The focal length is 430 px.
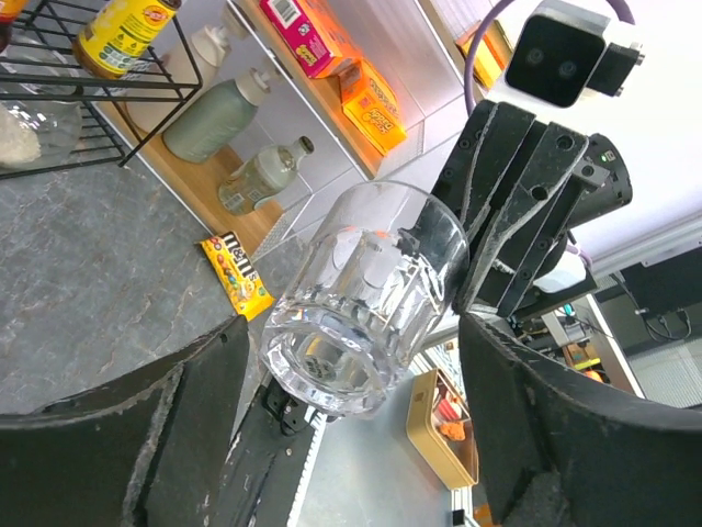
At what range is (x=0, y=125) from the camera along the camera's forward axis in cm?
38.3

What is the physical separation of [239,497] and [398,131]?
0.519 metres

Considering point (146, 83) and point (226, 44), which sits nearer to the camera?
point (146, 83)

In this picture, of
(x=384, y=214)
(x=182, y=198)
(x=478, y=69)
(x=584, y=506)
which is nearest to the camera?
(x=584, y=506)

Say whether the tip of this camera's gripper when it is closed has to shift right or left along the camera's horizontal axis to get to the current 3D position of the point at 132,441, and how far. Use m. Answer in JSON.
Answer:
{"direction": "left", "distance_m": 0.032}

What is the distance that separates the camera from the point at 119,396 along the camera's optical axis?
7.6 centimetres

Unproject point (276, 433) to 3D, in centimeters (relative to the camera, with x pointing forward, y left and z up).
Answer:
(56.5, 10.7, -22.2)

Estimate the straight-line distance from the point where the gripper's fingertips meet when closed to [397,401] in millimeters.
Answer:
760

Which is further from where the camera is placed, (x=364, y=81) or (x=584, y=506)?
(x=364, y=81)

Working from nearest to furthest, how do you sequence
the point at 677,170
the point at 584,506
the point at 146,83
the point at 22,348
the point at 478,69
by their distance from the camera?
the point at 584,506, the point at 22,348, the point at 146,83, the point at 478,69, the point at 677,170

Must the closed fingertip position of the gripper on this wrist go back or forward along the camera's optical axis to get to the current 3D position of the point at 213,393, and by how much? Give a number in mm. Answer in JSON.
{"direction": "back", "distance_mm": 48}

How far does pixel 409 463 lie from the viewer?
79.5cm

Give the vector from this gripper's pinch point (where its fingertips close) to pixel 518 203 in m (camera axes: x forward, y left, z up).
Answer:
(0.048, -0.076, 0.047)

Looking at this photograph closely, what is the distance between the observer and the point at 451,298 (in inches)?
6.41

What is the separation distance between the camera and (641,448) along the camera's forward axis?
1.94 inches

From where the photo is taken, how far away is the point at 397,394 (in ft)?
2.869

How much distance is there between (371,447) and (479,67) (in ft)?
1.962

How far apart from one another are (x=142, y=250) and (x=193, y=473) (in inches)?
19.48

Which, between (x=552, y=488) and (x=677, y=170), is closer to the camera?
(x=552, y=488)

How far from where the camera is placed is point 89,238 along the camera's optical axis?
1.554ft

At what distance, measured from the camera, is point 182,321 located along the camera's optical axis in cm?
52.6

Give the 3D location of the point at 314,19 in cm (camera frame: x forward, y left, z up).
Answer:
(50.6, 5.2, 29.1)

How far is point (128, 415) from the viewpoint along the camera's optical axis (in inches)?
2.55

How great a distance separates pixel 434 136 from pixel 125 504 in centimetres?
71.6

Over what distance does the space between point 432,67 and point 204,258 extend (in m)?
0.459

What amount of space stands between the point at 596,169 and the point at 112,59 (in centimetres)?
39.7

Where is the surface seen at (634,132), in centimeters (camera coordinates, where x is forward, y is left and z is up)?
(70.1, -45.6, 21.8)
